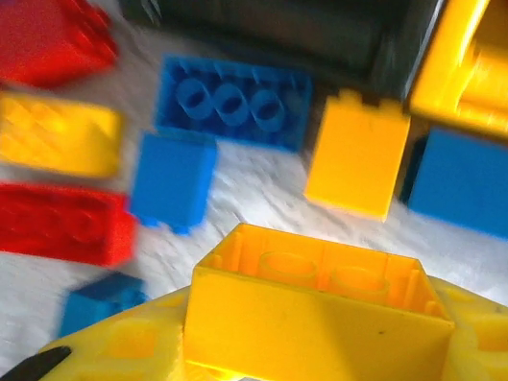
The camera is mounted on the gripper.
Q: If you push the yellow brick seen at column 361, row 139 toward the centre of the photo, on which side of it are you, left or right?
A: Right.
Q: If you removed whichever of the small red lego seen at column 56, row 40 or the yellow brick seen at column 361, row 139 is further left in the image, which would remain?
A: The yellow brick.
Q: If the small red lego seen at column 56, row 40 were moved to the opposite side of the gripper, would it then be to the left of the gripper from the camera's view?
A: No.
Q: If this photo were flipped upside down, would the yellow brick seen at column 361, row 139 appear above the small red lego seen at column 56, row 40?
A: Yes.
